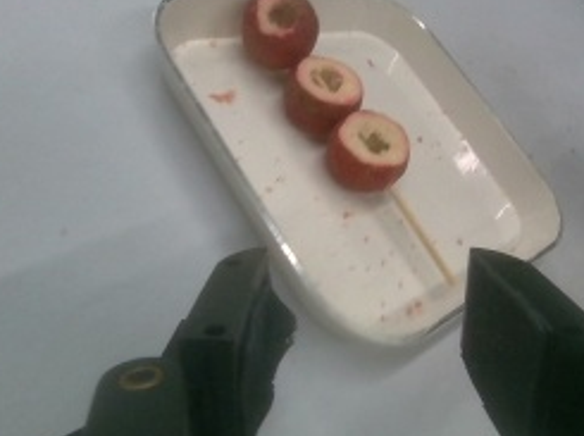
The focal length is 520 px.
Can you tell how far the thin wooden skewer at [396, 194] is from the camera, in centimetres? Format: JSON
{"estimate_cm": 21.1}
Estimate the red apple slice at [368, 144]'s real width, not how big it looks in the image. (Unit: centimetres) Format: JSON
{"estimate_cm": 3.1}
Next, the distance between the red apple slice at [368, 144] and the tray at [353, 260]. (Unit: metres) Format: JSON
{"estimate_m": 0.044}
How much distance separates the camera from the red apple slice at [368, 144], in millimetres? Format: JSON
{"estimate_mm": 190}
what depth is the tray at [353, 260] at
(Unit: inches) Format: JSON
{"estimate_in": 7.3}
